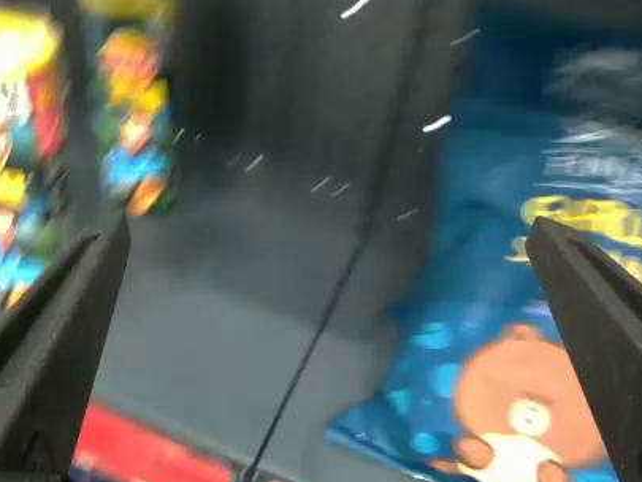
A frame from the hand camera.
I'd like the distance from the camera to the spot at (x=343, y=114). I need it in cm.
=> about 49.0 cm
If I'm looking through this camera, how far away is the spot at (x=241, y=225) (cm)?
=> about 51.9 cm
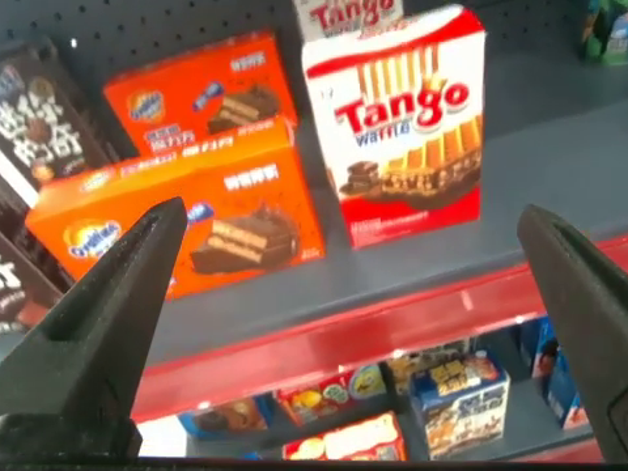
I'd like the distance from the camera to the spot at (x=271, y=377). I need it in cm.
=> about 29.7 cm
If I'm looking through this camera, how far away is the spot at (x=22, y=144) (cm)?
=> about 43.6 cm
